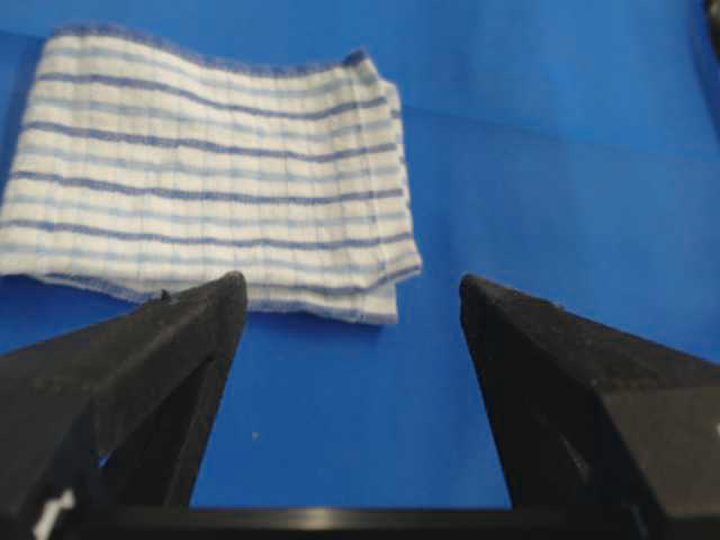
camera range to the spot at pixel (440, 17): 44.3 centimetres
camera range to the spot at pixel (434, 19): 44.1 centimetres
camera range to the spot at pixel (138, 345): 11.1 centimetres
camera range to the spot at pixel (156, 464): 12.7 centimetres
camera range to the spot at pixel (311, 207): 34.5 centimetres
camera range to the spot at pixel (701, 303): 38.2 centimetres
